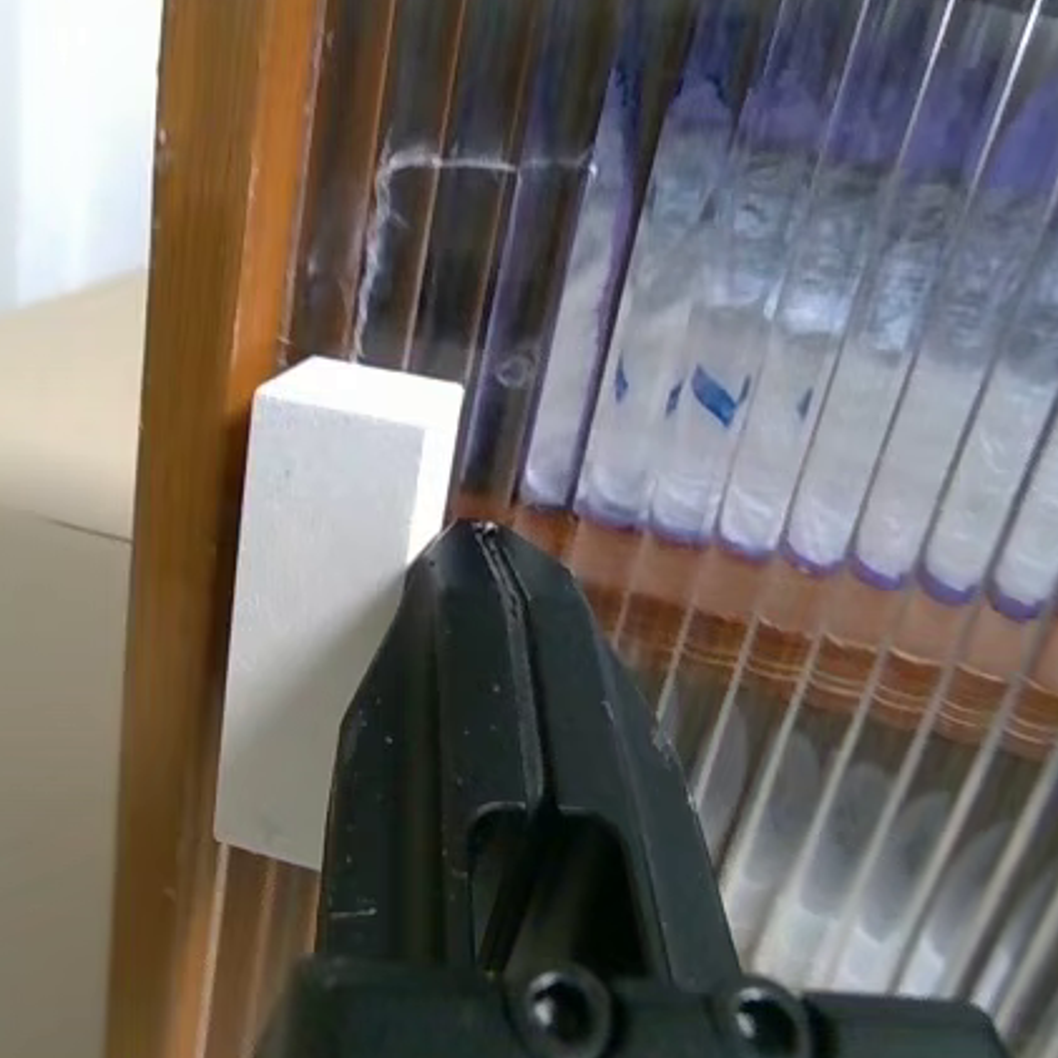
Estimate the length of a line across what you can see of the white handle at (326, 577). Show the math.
Physical span: about 5.5 cm
Opposite edges: (279, 858), (363, 365)
Apparent span = sqrt((363 - 279)^2 + (858 - 365)^2) = 500 px
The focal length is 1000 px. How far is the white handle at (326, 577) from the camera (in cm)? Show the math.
Depth = focal length * physical span / apparent span = 1000 * 5.5 / 500 = 11.0 cm
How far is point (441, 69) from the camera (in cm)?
10.0
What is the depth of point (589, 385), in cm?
12.0
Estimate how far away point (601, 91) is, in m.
0.107
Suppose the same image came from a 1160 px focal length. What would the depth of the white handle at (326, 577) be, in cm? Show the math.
Depth = focal length * physical span / apparent span = 1160 * 5.5 / 500 = 12.8 cm
